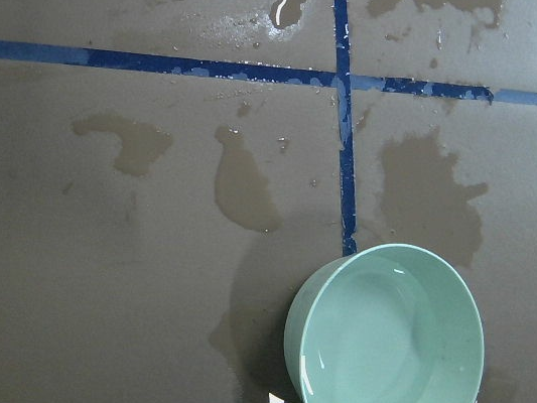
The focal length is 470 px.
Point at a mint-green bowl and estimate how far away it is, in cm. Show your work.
Location: (384, 338)
Opposite edges: (285, 328), (482, 328)
Apparent size = 482 - 285 = 197 px
True size ≈ 11.6 cm
Distance = focal length · true size / apparent size = 470 · 11.6 / 197 = 27.7 cm
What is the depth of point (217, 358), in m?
0.26
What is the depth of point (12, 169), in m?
0.24
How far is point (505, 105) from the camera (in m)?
0.35
